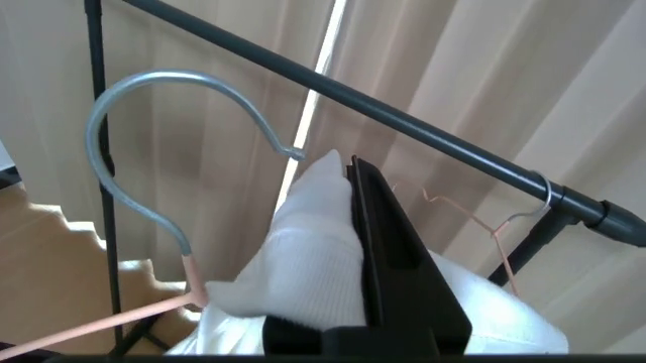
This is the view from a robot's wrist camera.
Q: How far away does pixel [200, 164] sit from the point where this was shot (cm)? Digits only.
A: 90.1
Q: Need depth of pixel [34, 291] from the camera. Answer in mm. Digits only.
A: 1155
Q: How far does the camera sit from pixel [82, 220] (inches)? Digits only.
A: 54.3
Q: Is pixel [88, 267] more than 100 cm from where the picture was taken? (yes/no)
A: yes
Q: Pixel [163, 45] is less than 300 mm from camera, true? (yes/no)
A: no
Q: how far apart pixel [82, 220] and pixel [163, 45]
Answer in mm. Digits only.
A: 1051
